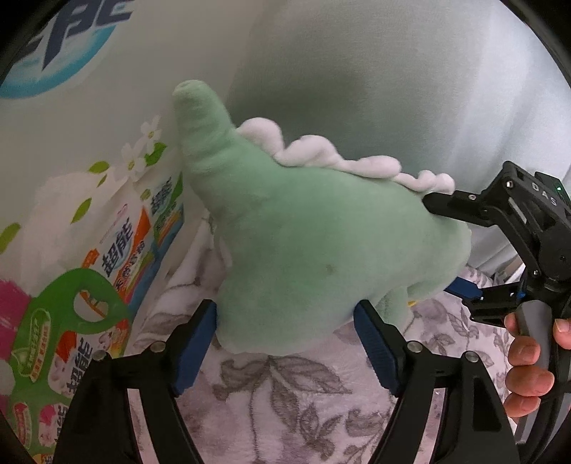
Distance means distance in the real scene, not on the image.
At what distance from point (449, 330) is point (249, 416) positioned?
20.2cm

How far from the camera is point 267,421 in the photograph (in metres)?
0.099

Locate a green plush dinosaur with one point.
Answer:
[302, 228]

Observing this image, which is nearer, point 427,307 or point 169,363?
point 169,363

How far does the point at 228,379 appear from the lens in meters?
0.114

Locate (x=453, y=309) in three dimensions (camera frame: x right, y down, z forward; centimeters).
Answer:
(19.2, 7.4, 18.2)

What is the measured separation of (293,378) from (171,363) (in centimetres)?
8.6

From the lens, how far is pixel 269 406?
0.107m

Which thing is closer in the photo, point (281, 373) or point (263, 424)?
point (263, 424)

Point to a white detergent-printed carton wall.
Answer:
(117, 243)

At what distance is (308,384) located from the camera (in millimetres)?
121

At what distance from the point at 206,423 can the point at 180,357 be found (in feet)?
0.224

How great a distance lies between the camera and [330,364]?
132mm

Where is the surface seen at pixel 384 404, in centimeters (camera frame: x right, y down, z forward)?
(7.3, 11.6, 11.3)

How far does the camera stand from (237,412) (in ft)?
0.329

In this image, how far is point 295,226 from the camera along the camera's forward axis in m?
0.103

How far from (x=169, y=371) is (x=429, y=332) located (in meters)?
0.208

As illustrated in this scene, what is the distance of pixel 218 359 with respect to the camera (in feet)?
0.398

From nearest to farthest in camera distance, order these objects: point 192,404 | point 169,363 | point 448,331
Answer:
1. point 169,363
2. point 192,404
3. point 448,331
